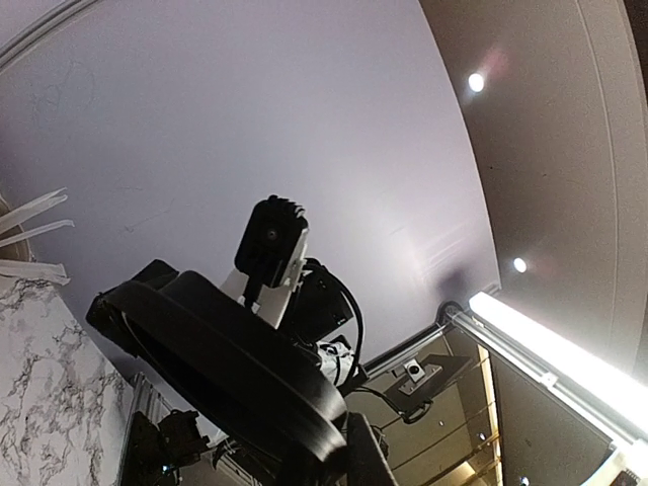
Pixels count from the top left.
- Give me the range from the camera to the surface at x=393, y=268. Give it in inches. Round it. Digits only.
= 31
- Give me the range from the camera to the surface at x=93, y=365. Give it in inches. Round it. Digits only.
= 20
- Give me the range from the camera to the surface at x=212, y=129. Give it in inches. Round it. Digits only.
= 23
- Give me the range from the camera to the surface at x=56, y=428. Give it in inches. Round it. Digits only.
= 13
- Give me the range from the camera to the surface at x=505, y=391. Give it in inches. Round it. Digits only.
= 132
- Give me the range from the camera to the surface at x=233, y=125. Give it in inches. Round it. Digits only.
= 23
